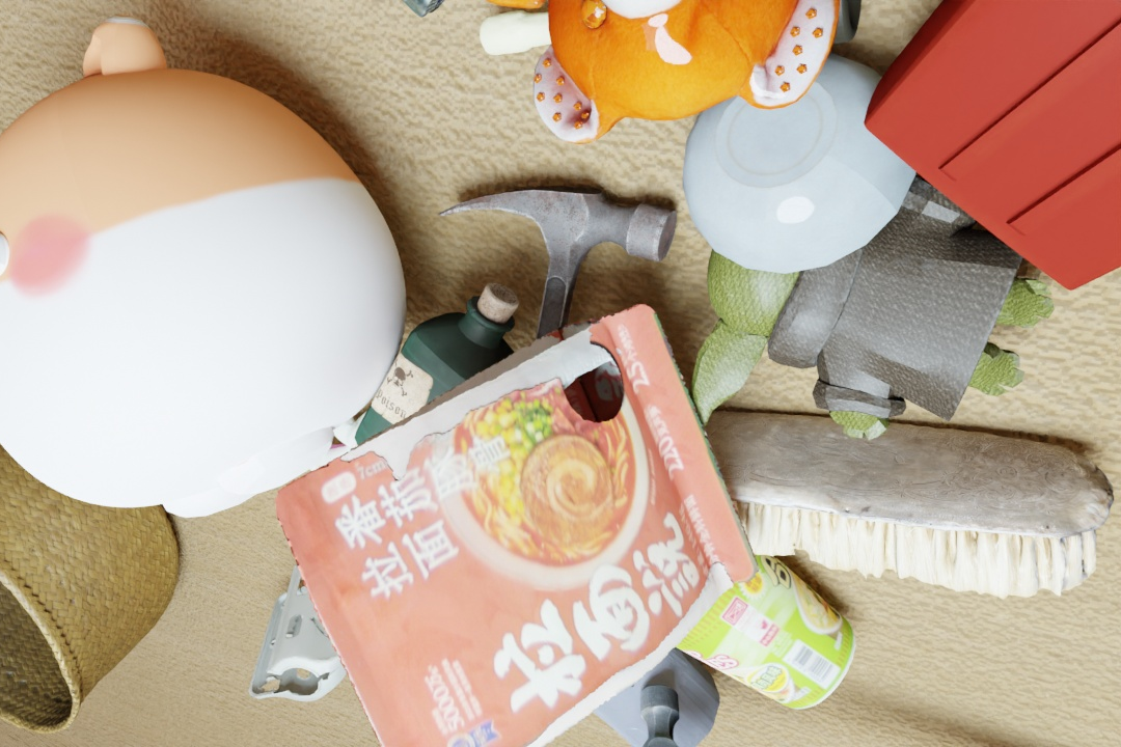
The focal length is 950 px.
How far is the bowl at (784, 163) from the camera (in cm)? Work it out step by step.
Edges: (696, 229), (887, 146)
Physical size: about 9.5 cm
Size in the image = sqrt((887 - 696)^2 + (229 - 146)^2) = 208 px
Depth = focal length * physical size / size in the image = 950 * 9.5 / 208 = 43.4 cm
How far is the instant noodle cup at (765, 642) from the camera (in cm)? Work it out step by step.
Edges: (722, 594), (833, 692)
Physical size: about 9.6 cm
Size in the image = sqrt((833 - 722)^2 + (692 - 594)^2) = 148 px
Depth = focal length * physical size / size in the image = 950 * 9.6 / 148 = 61.6 cm
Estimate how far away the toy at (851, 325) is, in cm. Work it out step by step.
Edges: (697, 409), (1046, 285)
Physical size: about 18.2 cm
Size in the image = sqrt((1046 - 697)^2 + (409 - 285)^2) = 370 px
Depth = focal length * physical size / size in the image = 950 * 18.2 / 370 = 46.7 cm
